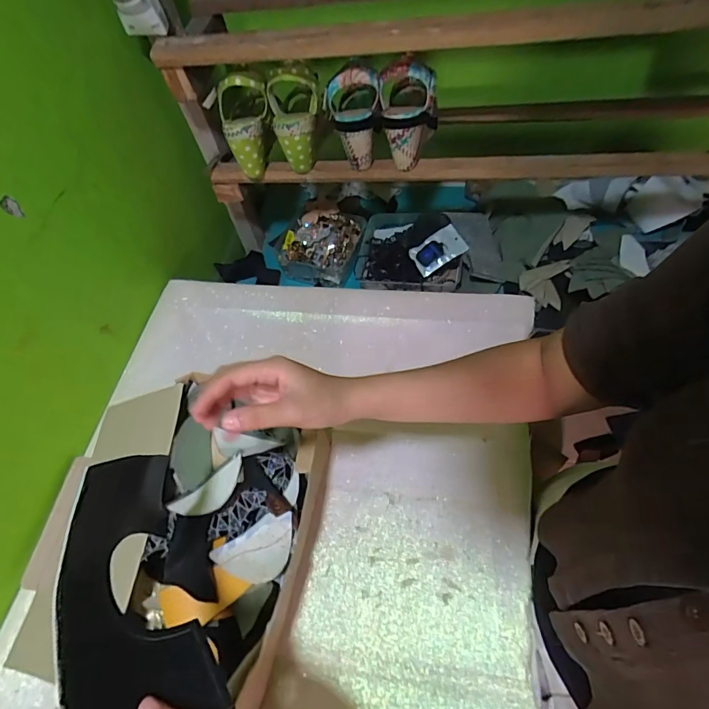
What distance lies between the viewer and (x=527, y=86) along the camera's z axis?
0.862 meters

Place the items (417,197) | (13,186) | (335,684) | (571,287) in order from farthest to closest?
(417,197) > (571,287) > (13,186) > (335,684)

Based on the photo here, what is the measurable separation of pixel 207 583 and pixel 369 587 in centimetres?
17.7

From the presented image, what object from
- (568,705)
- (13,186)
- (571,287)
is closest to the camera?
(568,705)

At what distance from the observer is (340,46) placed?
0.565 metres

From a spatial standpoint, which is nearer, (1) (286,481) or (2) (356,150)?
(1) (286,481)

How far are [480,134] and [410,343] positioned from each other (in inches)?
16.80

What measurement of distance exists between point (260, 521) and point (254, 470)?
5.4 centimetres

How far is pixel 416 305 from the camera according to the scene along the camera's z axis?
679 mm

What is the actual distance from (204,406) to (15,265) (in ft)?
1.165

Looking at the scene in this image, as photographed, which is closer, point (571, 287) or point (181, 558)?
point (181, 558)

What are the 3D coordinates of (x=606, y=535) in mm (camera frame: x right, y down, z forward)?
(160, 115, 278)

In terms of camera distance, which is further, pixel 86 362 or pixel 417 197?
pixel 417 197

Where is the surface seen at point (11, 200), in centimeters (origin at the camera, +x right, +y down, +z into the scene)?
(-38.7, -17.4, 49.6)

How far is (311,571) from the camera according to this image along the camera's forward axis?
513mm

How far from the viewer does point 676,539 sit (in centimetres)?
22.4

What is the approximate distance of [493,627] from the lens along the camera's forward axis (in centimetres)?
46.4

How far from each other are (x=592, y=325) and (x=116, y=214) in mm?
687

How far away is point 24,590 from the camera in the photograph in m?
0.525

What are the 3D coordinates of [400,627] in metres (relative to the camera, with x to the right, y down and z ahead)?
(0.049, 0.296, 0.476)

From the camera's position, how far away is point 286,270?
91.1cm

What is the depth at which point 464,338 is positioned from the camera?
0.660 metres

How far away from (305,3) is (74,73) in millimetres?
345
